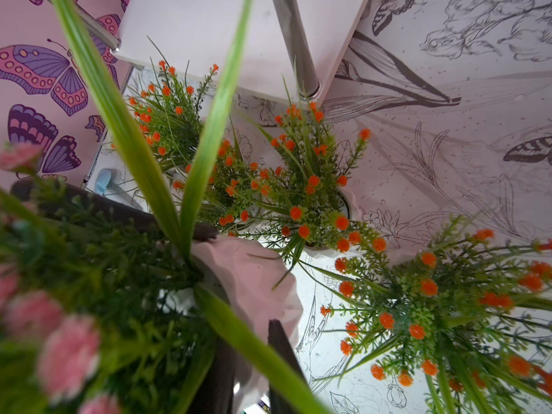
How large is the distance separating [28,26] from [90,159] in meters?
0.291

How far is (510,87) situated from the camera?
29.4 centimetres

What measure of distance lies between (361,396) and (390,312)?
0.194m

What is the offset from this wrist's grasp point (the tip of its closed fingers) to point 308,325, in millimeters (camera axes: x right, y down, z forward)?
(52, 101, 232)

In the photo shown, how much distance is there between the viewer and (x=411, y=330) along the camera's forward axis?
163mm

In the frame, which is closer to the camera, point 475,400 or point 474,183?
point 475,400

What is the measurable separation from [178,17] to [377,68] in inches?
14.21

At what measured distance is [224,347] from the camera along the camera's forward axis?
7.9cm

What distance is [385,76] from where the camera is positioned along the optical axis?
341mm

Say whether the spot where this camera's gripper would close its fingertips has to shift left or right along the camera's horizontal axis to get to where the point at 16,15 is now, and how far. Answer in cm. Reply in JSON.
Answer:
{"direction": "left", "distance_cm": 49.9}

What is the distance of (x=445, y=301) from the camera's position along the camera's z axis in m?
0.163

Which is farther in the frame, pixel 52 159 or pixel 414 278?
pixel 52 159

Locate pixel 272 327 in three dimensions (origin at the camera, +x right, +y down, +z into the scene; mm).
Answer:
(-2, 43, 90)

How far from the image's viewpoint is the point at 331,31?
0.305 meters

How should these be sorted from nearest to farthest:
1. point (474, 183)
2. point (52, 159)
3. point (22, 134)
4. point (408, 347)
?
point (408, 347)
point (474, 183)
point (22, 134)
point (52, 159)

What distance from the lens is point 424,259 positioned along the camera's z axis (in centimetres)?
15.4

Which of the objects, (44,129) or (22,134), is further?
(44,129)

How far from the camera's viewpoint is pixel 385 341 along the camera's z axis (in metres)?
0.179

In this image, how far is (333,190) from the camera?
0.676 feet

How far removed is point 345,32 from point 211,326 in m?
0.343

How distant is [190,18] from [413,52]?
0.365 m

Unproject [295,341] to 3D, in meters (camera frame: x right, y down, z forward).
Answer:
(0.008, 0.059, 0.112)

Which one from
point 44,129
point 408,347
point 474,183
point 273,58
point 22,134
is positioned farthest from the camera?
point 44,129

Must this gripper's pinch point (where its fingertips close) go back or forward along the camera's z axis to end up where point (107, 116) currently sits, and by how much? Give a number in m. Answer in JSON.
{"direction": "back", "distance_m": 0.027}

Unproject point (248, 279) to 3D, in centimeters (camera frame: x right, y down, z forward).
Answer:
(-1.2, 2.9, 9.8)

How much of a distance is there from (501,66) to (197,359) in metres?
0.415

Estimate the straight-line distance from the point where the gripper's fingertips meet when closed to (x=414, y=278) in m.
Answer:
0.119
